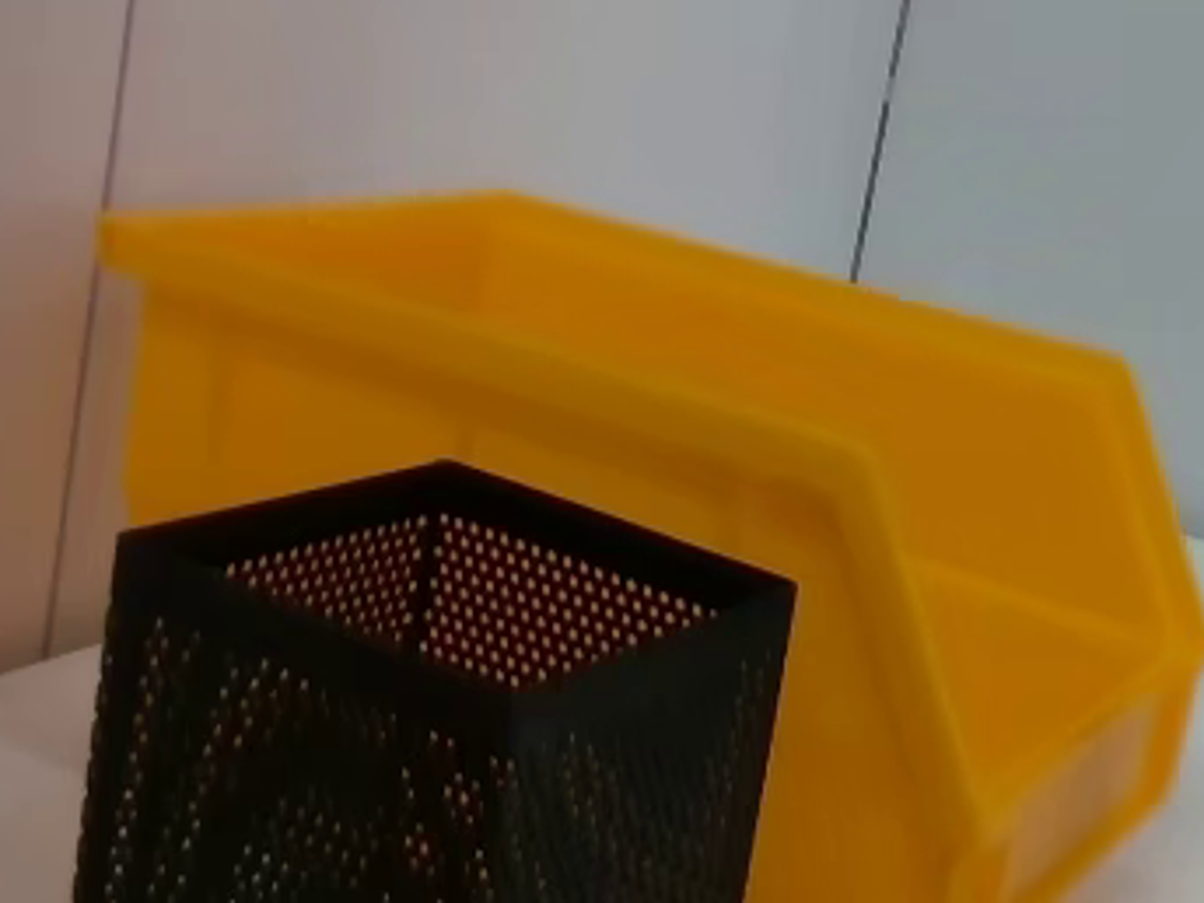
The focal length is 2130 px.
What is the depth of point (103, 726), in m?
0.295
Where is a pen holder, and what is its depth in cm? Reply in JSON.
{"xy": [414, 810], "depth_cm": 27.2}
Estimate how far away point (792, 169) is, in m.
0.808
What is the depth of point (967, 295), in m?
0.853
